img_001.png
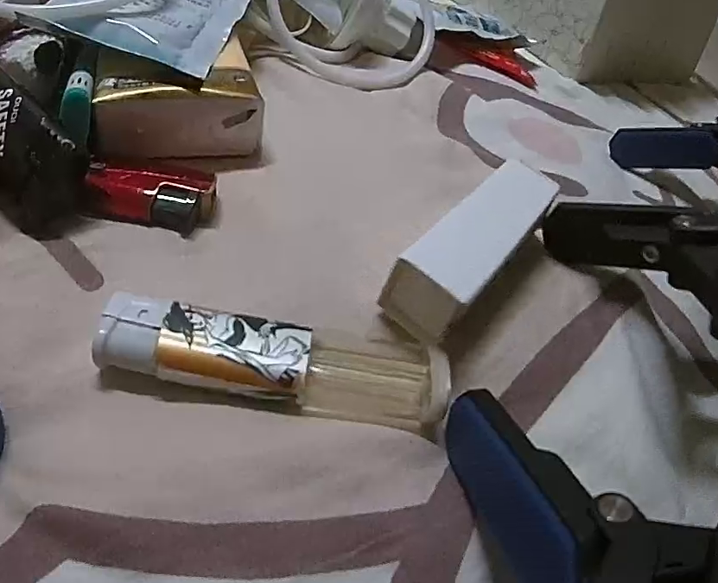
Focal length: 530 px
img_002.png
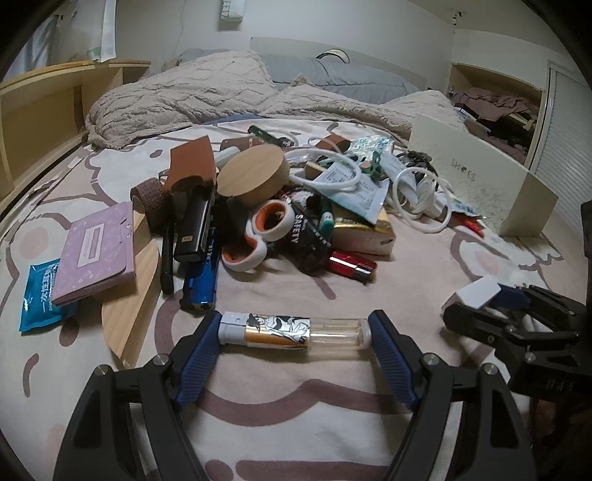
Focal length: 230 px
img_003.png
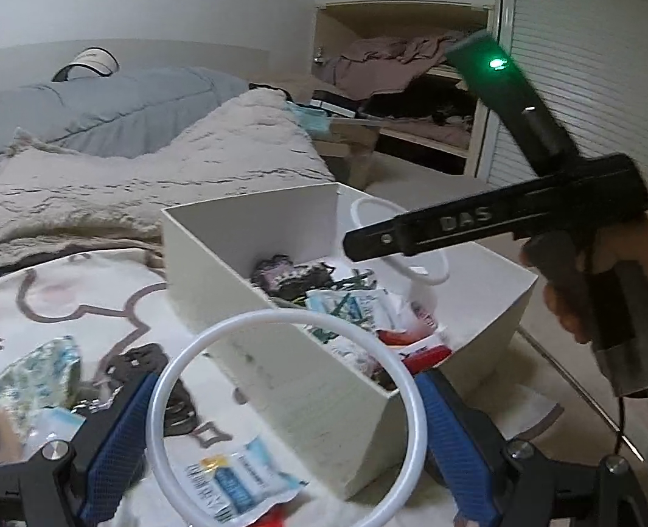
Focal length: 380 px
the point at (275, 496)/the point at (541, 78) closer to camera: The point at (275, 496)
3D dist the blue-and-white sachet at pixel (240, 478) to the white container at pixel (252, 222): 299 mm
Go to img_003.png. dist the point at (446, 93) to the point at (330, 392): 1287 mm
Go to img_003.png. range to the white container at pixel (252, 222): 440 mm
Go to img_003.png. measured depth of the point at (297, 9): 1294 mm
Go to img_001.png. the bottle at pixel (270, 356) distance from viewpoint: 101 mm
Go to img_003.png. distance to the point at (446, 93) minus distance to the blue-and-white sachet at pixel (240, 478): 991 mm
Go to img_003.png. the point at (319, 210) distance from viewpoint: 505 mm
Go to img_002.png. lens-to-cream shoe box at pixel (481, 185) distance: 257 mm
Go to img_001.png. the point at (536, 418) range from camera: 121 mm
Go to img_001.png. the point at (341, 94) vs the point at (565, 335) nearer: The point at (565, 335)
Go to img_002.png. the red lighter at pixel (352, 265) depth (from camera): 152 mm
